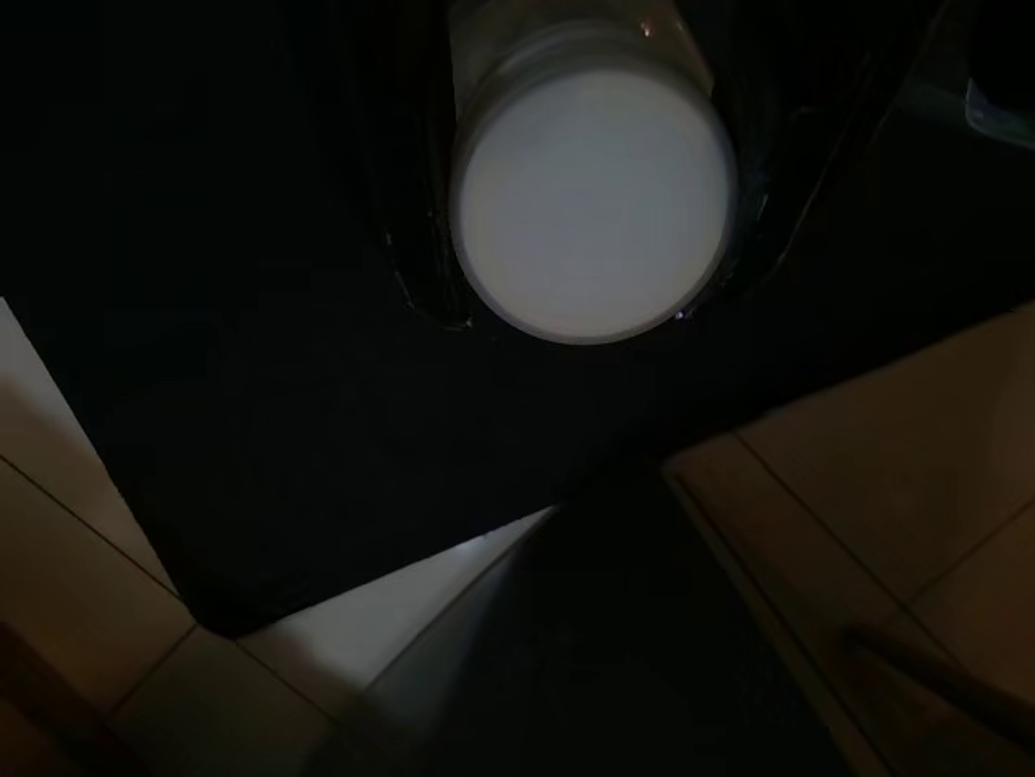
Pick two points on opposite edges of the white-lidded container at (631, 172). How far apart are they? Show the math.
Physical size: about 3.2 cm
Endpoints: (452, 172), (736, 172)
Size in pixels = 736 - 452 = 284 px
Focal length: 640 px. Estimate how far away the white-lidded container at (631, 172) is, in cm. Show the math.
Depth = focal length * physical size / size in pixels = 640 * 3.2 / 284 = 7.2 cm
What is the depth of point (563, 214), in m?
0.075
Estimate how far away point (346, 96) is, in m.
0.062
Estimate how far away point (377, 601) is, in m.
0.737
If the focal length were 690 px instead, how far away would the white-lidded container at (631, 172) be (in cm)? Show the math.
Depth = focal length * physical size / size in pixels = 690 * 3.2 / 284 = 7.8 cm
